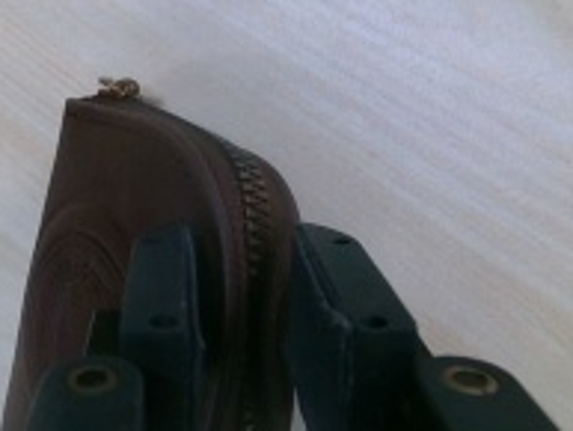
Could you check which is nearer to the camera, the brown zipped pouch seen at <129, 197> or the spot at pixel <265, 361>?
spot at pixel <265, 361>
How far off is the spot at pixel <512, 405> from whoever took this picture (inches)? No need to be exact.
3
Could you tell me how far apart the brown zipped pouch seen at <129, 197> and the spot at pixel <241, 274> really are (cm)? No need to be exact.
4
